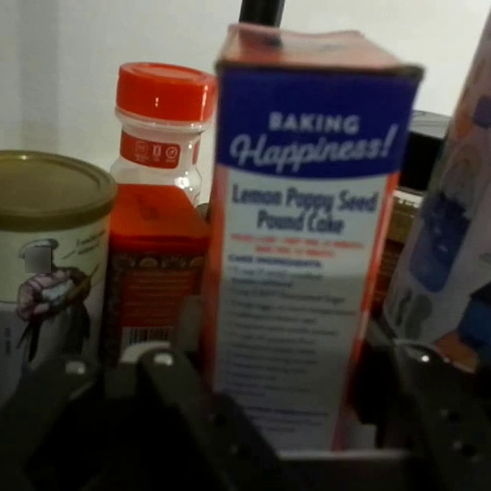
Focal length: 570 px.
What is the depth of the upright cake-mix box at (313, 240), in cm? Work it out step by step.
Real size: about 3.6 cm
Endpoints: (210, 219), (379, 254)
Size in pixels = sqrt((379 - 210)^2 + (254 - 219)^2) = 173 px
Depth = focal length * real size / size in pixels = 570 * 3.6 / 173 = 11.9 cm
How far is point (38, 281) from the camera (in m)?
0.204
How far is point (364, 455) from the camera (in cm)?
9.9
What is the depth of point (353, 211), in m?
0.113
